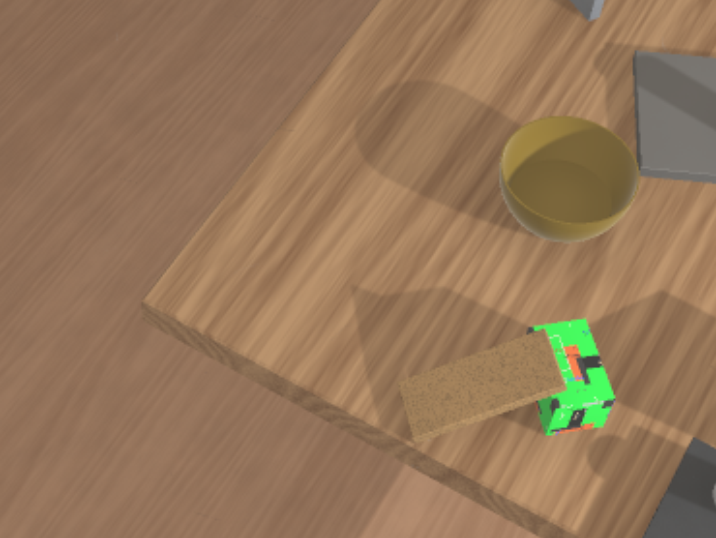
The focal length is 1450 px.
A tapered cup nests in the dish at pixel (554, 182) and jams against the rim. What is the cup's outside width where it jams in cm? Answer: around 9.3 centimeters
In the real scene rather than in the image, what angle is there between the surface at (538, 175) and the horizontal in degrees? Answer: around 0 degrees
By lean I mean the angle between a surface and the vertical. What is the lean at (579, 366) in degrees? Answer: around 90 degrees
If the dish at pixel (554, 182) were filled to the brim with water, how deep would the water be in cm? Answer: around 3.5 centimeters
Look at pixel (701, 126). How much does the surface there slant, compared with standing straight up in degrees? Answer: around 90 degrees
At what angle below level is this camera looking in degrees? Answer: around 56 degrees
